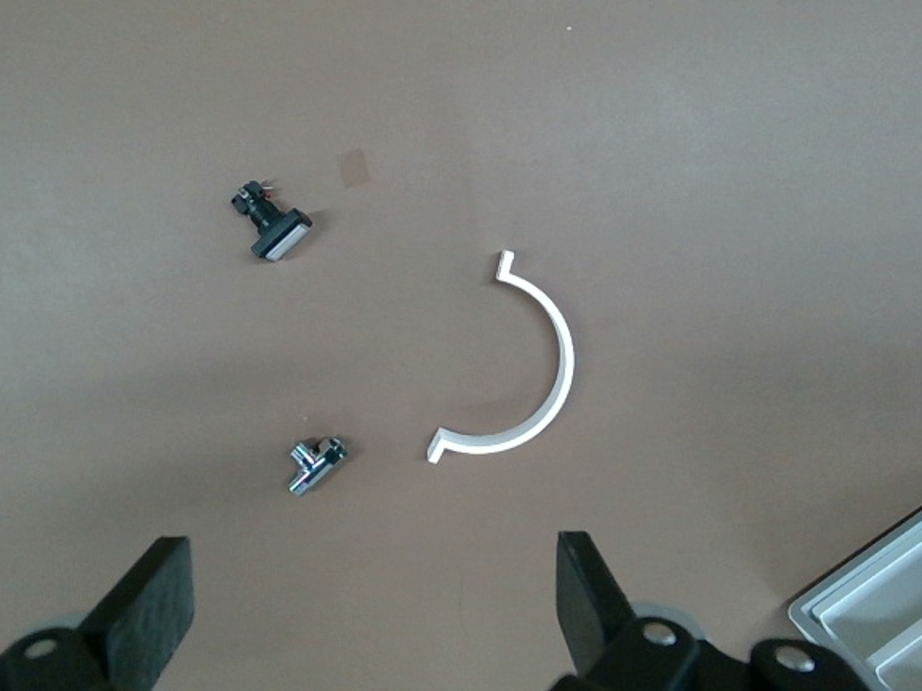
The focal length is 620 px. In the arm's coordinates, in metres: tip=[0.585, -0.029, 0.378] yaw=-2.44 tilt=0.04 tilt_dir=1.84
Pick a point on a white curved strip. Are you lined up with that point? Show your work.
White curved strip: at (445, 442)
Spot straight below the gripper: (411, 332)
Offset right in the image ~ 0.029 m
Offset up in the image ~ -0.095 m
Image right, in the arm's axes = (cos(yaw), sin(yaw)) = (cos(-2.44), sin(-2.44)) = (-0.764, -0.645)
Image up, in the arm's axes = (-sin(yaw), cos(yaw)) = (0.645, -0.764)
Move = offset right * image right + offset up * image up = 0.029 * (-0.764, -0.645) + (-0.095) * (0.645, -0.764) = (-0.083, 0.054) m
Target = tip + move = (0.585, -0.029) + (-0.083, 0.054) = (0.502, 0.025) m
Distance to move = sqrt((-0.083)**2 + 0.054**2) = 0.099 m
Lined up (within 0.02 m)? 0.099 >= 0.02, so no
